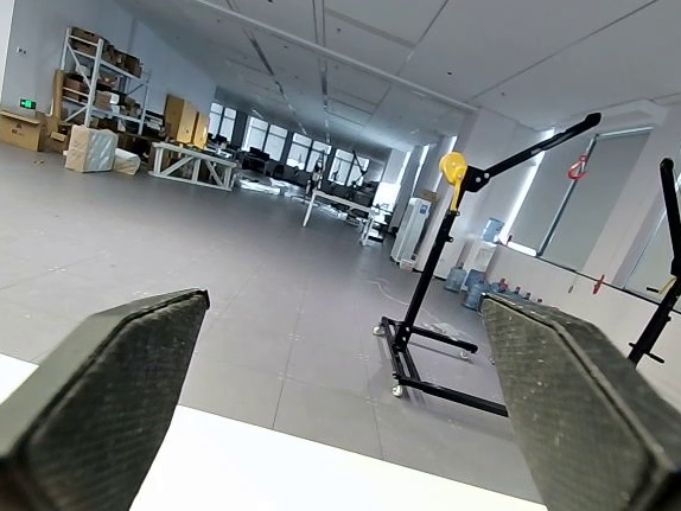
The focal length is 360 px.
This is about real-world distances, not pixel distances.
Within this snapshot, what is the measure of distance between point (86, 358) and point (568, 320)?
0.089m

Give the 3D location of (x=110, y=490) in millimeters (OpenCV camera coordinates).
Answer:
(-41, 42, 64)

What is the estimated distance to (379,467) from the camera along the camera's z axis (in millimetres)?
423

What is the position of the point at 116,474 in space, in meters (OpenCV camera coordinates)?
(-0.041, 0.040, 0.066)

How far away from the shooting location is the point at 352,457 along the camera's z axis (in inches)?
16.75

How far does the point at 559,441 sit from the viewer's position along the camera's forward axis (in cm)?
6.5

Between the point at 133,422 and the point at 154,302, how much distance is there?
26mm

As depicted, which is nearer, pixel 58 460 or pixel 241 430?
pixel 58 460

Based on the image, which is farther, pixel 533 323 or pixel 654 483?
pixel 533 323

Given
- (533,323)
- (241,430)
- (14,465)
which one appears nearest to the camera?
(14,465)

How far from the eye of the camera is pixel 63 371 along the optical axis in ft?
0.191

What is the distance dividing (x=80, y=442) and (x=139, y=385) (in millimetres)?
14

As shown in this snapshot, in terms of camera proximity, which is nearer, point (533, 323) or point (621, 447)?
point (621, 447)

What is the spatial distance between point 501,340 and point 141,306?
0.084 metres

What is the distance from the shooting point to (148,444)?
0.248ft

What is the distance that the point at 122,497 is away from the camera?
68 mm

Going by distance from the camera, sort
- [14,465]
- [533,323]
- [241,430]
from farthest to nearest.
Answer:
1. [241,430]
2. [533,323]
3. [14,465]

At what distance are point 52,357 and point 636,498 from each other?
9.7 centimetres

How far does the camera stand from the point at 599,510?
0.057 meters

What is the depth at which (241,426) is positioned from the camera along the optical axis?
0.418 metres

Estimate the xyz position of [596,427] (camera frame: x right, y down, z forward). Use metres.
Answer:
(0.042, 0.028, 0.057)

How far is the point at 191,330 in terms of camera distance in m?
0.095
